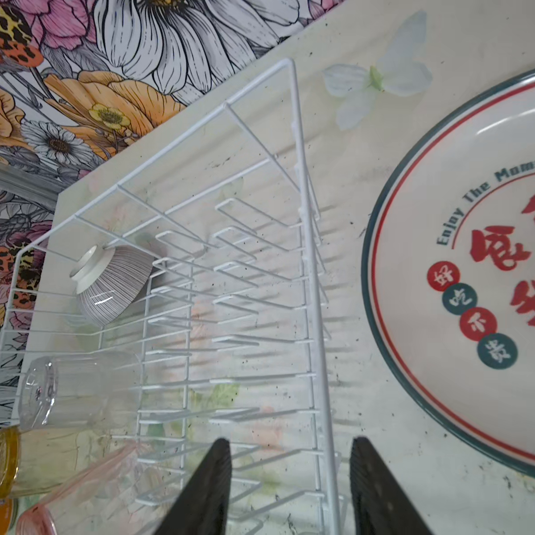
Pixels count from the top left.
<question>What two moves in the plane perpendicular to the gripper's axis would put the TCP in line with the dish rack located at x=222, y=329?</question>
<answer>Left: 0.070 metres, down: 0.104 metres.</answer>
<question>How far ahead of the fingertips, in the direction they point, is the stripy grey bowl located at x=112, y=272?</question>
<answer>0.271 metres.</answer>
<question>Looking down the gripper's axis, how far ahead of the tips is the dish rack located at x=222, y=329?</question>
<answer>0.212 metres.</answer>
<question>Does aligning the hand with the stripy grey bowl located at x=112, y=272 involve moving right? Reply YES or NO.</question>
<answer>NO.</answer>
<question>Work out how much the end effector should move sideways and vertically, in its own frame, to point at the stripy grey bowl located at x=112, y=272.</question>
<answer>Left: 0.211 metres, down: 0.065 metres.</answer>
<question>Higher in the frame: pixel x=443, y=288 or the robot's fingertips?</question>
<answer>Pixel x=443, y=288.</answer>
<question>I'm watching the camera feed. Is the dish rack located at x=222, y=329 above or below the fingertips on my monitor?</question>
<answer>Above.</answer>
